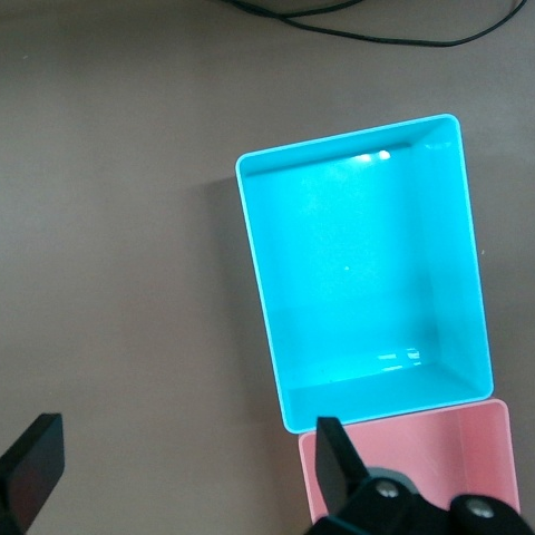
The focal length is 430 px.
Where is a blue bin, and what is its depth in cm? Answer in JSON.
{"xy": [359, 220], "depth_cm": 55.8}
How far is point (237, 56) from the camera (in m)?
0.536
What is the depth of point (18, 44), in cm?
53.9
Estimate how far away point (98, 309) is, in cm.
57.3
